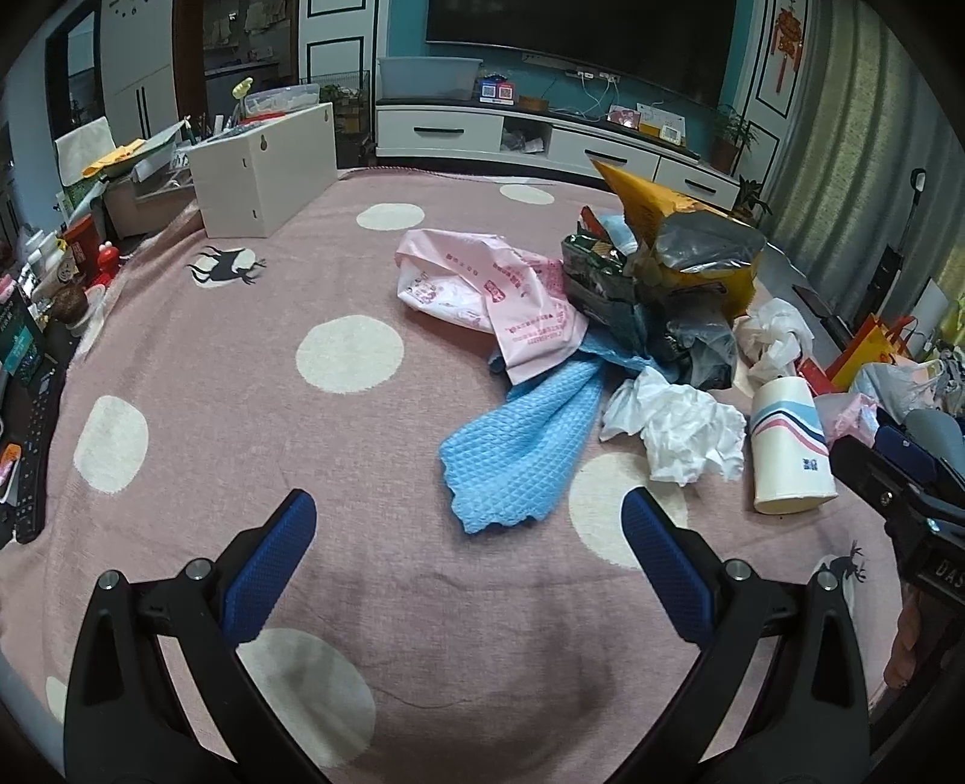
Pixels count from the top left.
Question: Can you tell me whether the TV cabinet located at (543, 142) or the blue cloth located at (525, 441) is closer to the camera?
Answer: The blue cloth is nearer.

Question: need width of the blue cloth located at (525, 441)
Answer in centimetres.
Answer: Best guess: 5 centimeters.

Question: Which sits in front relative to the camera, the pink spotted rug located at (242, 374) or the crumpled tissue located at (682, 426)?
Answer: Looks like the crumpled tissue.

